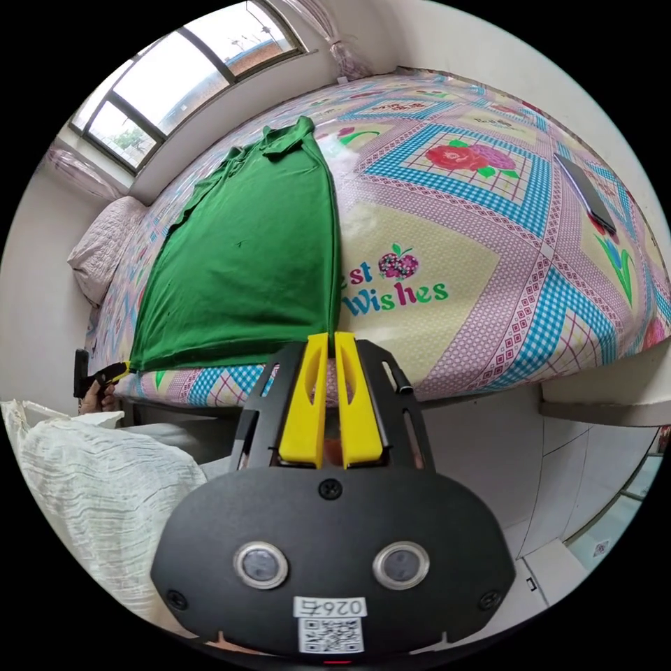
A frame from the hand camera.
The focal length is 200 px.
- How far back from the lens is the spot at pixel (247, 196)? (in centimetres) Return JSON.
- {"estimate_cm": 29.4}
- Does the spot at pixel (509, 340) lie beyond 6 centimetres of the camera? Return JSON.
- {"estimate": true}
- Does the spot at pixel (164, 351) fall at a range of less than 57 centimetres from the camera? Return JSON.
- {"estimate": true}
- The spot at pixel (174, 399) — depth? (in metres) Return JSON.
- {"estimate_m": 0.255}
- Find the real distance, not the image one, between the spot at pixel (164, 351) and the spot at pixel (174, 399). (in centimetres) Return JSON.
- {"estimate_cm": 8.5}
